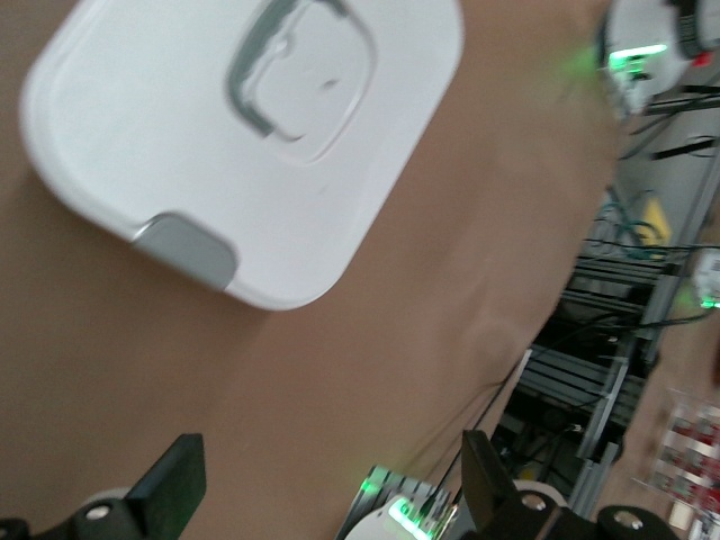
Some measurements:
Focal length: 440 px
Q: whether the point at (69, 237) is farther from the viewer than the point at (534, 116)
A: No.
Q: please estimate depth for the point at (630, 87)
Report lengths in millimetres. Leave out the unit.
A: 910
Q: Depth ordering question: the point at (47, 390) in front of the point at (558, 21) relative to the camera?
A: Yes.
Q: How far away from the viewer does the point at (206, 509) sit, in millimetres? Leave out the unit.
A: 497
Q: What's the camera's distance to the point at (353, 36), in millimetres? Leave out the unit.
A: 351
